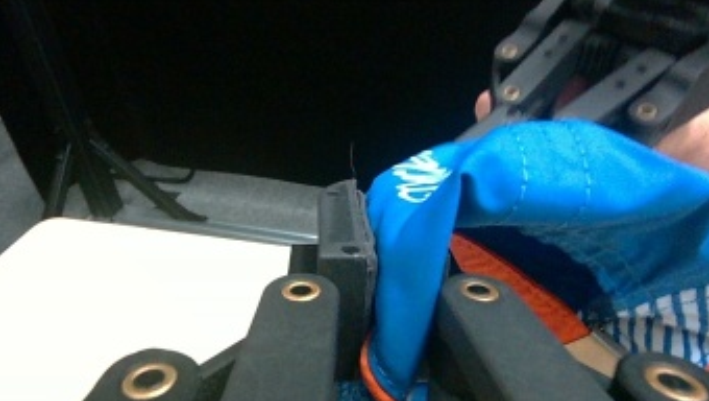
> Tell me if pixel (84, 7) is nearer to the camera than 300 centimetres. Write 1 for yes and 0 for no.
1
> How far back from the lens is pixel (403, 113)?
137.7 centimetres
> Work out how far the blue fabric at (557, 195) is from the camera's viewpoint.
8.1 centimetres
